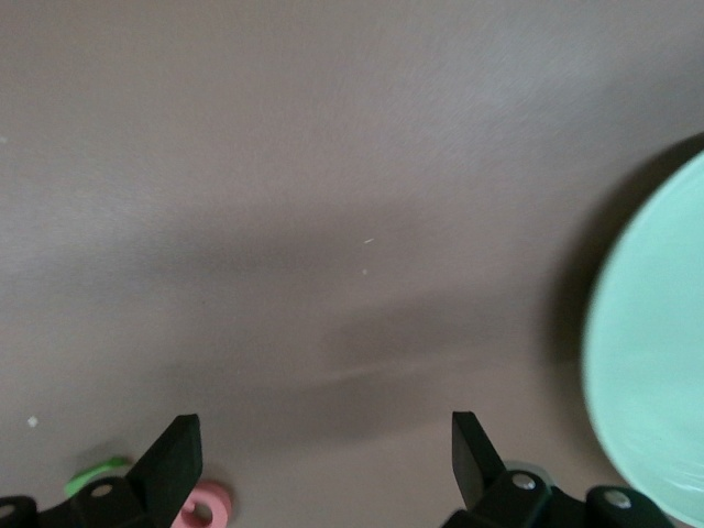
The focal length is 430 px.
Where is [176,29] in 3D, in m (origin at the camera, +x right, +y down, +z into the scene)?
(-0.079, -0.105, 0.186)

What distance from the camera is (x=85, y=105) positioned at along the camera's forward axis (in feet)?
0.637

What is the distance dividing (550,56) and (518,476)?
0.169 m

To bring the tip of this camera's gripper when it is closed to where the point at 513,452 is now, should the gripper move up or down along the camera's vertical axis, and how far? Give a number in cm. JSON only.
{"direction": "down", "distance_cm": 3.8}

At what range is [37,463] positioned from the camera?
9.08 inches

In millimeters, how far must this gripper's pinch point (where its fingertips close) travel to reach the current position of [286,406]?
62

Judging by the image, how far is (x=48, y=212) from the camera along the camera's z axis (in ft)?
0.669

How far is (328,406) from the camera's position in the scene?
0.219 m

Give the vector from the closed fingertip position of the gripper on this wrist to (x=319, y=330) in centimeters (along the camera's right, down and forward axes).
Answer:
(-0.6, -2.8, 4.6)

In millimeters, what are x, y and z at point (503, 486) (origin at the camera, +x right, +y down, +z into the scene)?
(36, 54, 102)

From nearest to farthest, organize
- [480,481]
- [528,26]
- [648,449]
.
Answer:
[480,481], [528,26], [648,449]

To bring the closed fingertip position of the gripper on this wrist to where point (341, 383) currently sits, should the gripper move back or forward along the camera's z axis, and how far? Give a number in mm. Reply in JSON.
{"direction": "forward", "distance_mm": 52}

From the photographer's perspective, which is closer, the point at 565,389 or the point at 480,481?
the point at 480,481

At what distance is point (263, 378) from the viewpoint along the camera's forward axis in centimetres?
21.6

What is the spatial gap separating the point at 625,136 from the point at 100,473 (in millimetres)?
314

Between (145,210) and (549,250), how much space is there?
19.2 centimetres

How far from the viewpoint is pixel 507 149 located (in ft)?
0.627

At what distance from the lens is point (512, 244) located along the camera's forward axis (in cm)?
19.9

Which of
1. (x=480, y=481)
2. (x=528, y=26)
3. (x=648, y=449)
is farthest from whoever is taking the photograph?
(x=648, y=449)

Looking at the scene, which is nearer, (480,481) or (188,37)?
(480,481)

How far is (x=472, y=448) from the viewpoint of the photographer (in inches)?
4.81

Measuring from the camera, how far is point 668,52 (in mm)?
181

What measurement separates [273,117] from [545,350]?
17.1 centimetres

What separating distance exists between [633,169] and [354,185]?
126 millimetres

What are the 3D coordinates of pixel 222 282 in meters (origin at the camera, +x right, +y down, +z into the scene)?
(-0.064, 0.008, 0.206)

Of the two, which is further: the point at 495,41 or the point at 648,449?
the point at 648,449

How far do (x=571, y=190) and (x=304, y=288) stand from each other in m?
0.132
